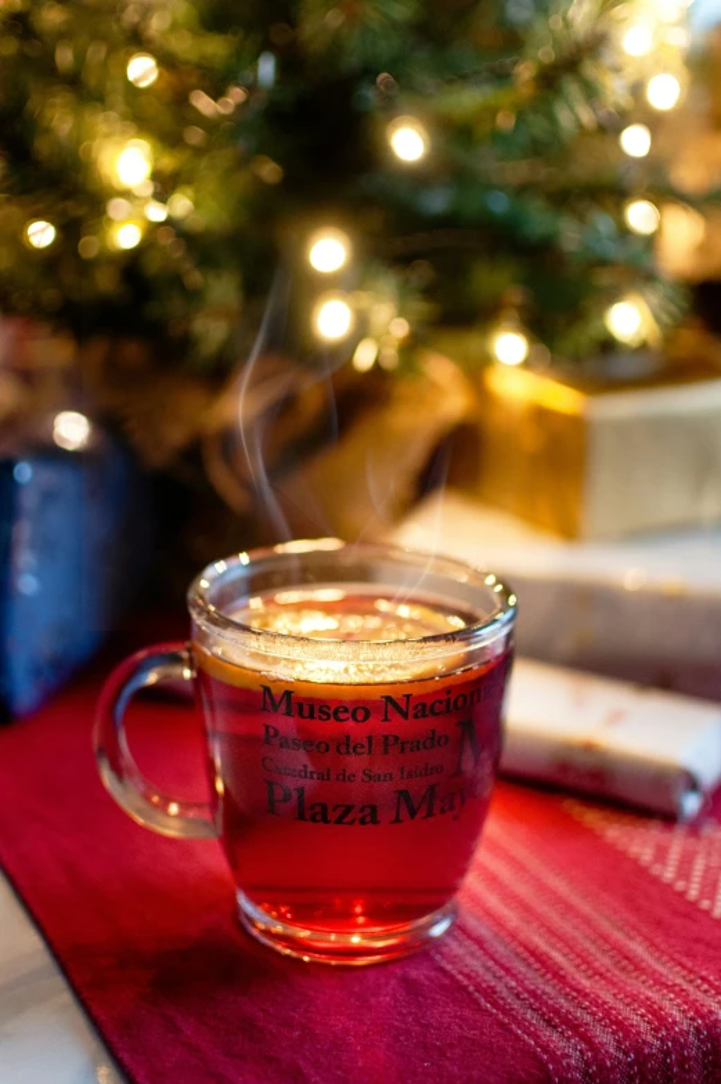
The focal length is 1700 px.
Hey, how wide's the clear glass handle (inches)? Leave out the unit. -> 1.3
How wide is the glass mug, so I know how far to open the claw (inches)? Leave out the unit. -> 4.1
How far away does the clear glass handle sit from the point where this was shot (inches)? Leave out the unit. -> 18.3
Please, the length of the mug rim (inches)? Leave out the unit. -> 3.3
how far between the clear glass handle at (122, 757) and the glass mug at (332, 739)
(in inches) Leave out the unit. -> 2.9
